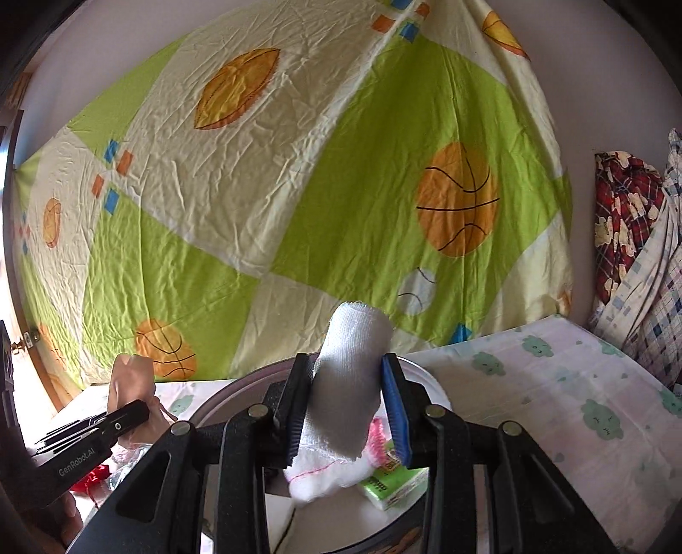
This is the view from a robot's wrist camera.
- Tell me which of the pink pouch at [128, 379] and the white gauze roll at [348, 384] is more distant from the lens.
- the pink pouch
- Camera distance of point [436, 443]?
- 6 cm
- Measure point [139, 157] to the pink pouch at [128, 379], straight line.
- 36 cm
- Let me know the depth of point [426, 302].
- 38 cm
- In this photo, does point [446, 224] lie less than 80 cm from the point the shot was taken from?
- yes
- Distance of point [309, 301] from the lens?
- 39 cm
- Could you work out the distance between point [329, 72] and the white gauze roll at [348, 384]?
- 38 cm
